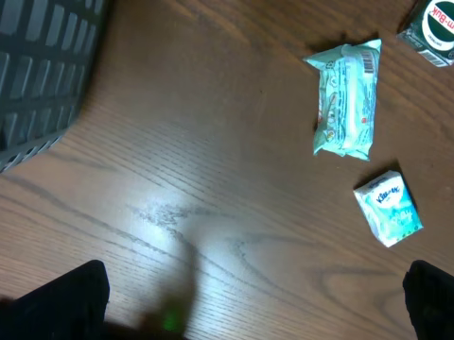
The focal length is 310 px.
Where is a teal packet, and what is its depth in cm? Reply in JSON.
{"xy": [347, 64], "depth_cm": 29.9}
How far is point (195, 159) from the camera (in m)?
0.344
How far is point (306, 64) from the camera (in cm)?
33.0
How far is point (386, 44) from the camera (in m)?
0.332
